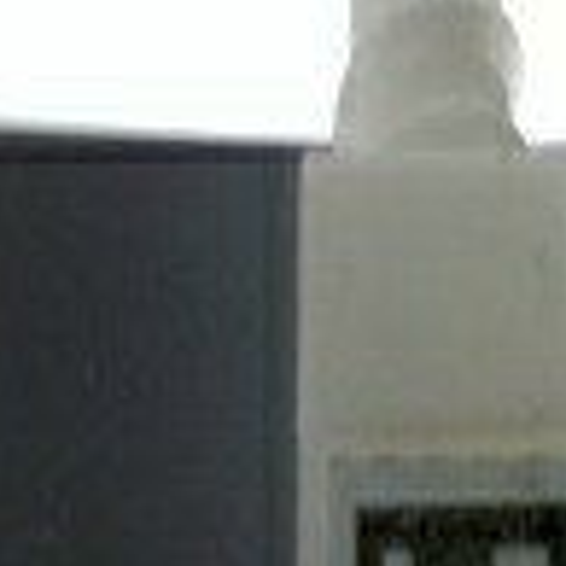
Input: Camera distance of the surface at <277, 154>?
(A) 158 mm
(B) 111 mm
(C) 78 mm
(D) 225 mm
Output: (D)
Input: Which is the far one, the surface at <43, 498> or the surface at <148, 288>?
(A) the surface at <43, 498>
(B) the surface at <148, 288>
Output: (A)
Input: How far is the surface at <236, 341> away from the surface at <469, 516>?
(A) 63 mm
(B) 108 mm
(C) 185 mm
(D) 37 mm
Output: (C)
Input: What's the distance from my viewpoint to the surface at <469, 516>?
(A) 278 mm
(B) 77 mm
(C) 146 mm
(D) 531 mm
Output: (B)
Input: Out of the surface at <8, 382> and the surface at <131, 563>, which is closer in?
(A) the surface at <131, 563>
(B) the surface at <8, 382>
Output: (B)
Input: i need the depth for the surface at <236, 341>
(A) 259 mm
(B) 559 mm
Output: (A)
